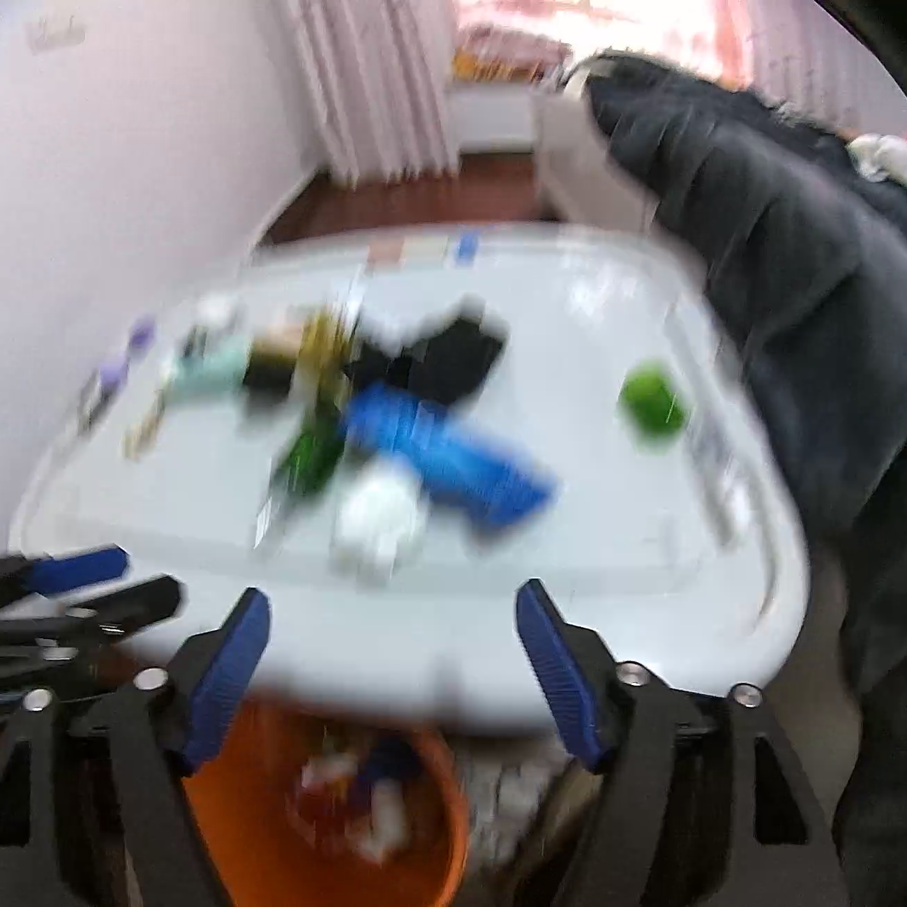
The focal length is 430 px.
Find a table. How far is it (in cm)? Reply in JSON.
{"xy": [564, 558], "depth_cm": 21.4}
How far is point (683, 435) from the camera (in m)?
0.238
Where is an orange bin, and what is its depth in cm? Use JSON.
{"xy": [334, 822], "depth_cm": 36.4}
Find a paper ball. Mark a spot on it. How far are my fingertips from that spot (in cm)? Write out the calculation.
Where the fingertips would meet: at (397, 602), depth ≈ 12.9 cm
Paper ball: at (379, 520), depth ≈ 21.9 cm
Forward = object depth - fingertip depth = 21.9 - 12.9 = 9.0 cm
Right of the fingertips ≈ -0.8 cm
Down from the fingertips ≈ -1.8 cm
Total distance = √(forward² + right² + down²) = √(9.0² + (-0.8)² + (-1.8)²) = 9.2 cm
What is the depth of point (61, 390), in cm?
57.2
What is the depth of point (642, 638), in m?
0.180
